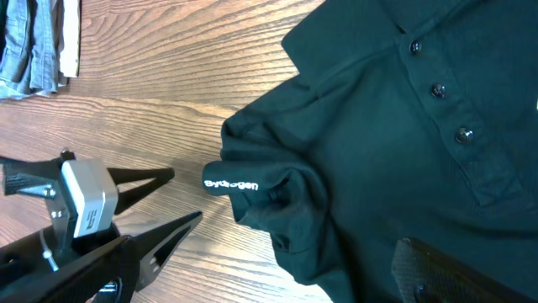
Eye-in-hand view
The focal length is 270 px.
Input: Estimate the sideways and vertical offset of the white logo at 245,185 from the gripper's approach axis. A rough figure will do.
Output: left 2 cm, down 6 cm
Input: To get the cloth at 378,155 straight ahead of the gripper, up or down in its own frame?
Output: down
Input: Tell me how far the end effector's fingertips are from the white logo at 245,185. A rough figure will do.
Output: 16 cm
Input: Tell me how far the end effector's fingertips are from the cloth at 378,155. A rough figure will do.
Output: 17 cm
